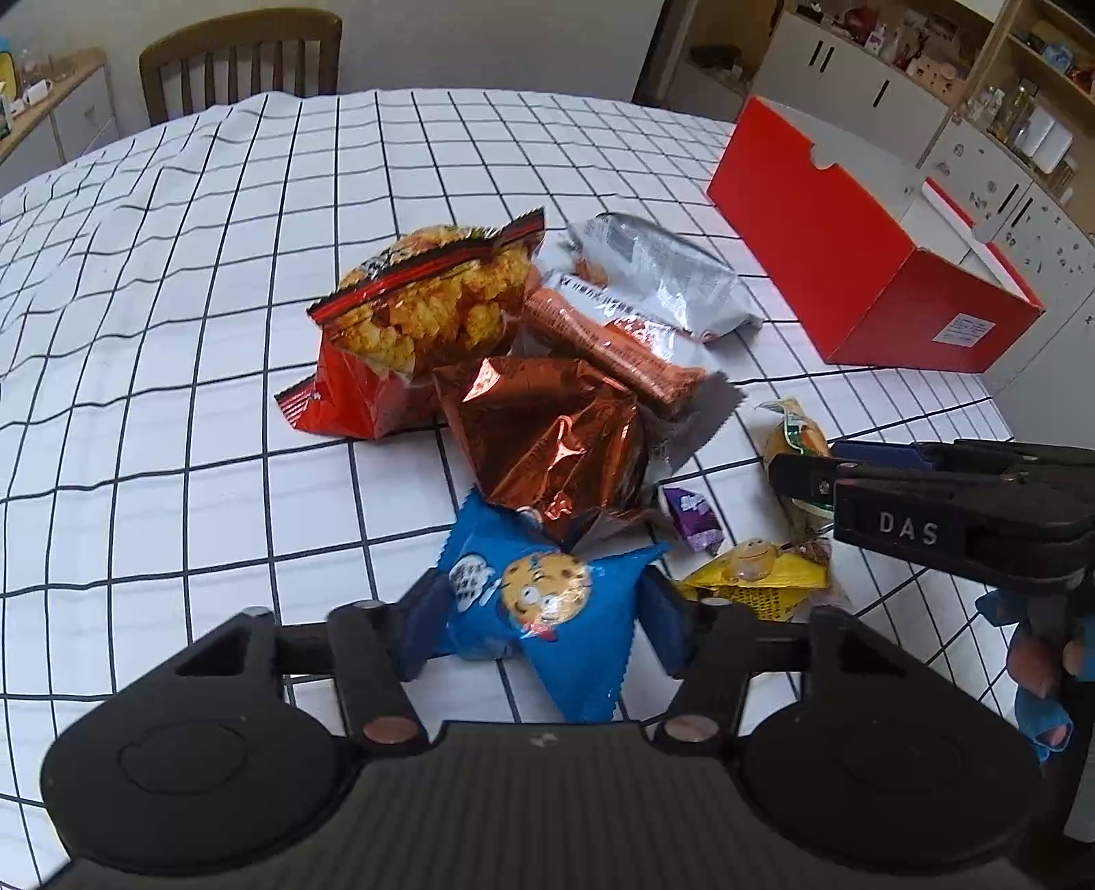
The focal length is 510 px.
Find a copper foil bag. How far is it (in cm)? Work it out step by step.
Pixel: (549, 434)
Endpoints: (528, 358), (571, 542)
Span in the image = sqrt((571 - 528)**2 + (542 - 358)**2) = 189 px
Physical span ~ 6.2 cm
Depth = focal length * physical span / span in the image = 510 * 6.2 / 189 = 16.7 cm
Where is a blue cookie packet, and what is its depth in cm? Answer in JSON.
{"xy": [522, 594], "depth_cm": 14.2}
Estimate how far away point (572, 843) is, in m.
0.041
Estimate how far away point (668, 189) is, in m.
0.390
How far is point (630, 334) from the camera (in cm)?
18.1
